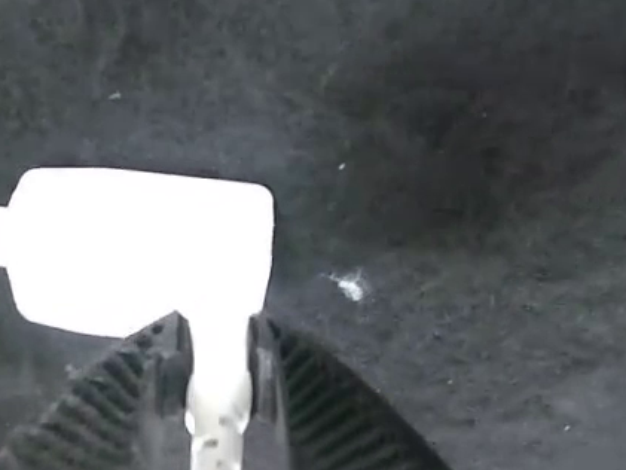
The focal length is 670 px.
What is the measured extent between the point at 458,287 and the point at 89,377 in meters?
0.08

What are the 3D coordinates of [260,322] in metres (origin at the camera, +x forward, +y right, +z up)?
(0.127, -0.010, -0.016)

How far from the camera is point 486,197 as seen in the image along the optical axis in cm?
13.1

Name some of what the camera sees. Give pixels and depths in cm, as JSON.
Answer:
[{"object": "white outlet socket", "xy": [125, 249], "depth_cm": 12.3}, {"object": "white two-prong plug", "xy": [217, 412], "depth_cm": 11.9}]

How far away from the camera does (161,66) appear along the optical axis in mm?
110

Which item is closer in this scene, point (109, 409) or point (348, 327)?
point (109, 409)

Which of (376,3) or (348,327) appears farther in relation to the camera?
(348,327)

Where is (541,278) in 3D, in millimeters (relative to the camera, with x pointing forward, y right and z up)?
(147, 48, -9)

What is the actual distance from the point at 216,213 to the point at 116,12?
1.50 inches

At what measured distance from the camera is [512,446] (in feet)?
0.63

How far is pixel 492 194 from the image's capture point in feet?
0.43

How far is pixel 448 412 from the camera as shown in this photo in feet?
0.60

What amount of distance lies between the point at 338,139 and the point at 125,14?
0.04 meters

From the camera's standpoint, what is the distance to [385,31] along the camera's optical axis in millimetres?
107

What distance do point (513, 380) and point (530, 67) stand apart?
0.286ft

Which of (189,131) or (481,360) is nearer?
(189,131)

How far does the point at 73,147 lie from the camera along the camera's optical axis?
12.1cm

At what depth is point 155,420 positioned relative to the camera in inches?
4.17
